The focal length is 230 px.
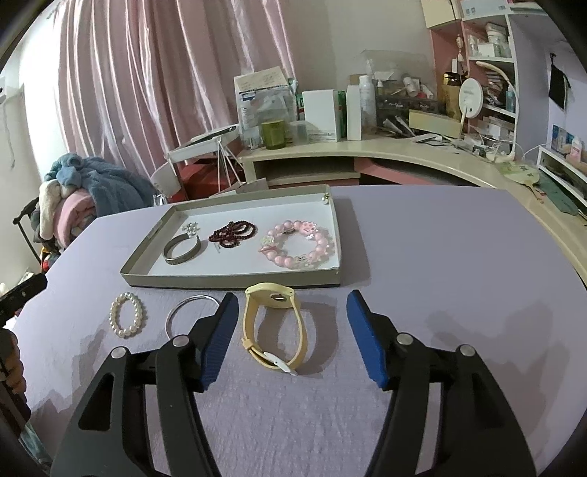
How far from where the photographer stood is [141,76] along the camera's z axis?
71.5 centimetres

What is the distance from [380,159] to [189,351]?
0.73 meters

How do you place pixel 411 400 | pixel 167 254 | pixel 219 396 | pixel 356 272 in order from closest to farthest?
pixel 411 400 → pixel 219 396 → pixel 356 272 → pixel 167 254

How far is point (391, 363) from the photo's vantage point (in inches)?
2.60

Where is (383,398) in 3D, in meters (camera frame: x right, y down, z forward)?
(0.068, 0.120, 0.130)

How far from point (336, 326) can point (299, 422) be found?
9.2cm

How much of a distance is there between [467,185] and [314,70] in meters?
0.81

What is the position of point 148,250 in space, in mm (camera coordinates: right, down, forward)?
(-234, 19, 312)

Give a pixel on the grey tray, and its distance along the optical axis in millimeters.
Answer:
[228, 281], 229 millimeters

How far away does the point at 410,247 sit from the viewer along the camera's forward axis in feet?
0.83

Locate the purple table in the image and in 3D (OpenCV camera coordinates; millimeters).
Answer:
(440, 257), at (179, 23, 231)

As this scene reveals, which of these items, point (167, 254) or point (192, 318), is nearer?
point (192, 318)

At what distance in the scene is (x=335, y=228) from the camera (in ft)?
0.91

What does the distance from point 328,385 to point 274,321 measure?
0.08 meters

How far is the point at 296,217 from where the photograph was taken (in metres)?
0.34

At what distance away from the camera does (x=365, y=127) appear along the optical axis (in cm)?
81.9

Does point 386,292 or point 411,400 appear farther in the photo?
point 386,292

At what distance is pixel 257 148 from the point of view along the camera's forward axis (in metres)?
0.73

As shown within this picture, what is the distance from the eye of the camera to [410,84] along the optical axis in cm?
72.2
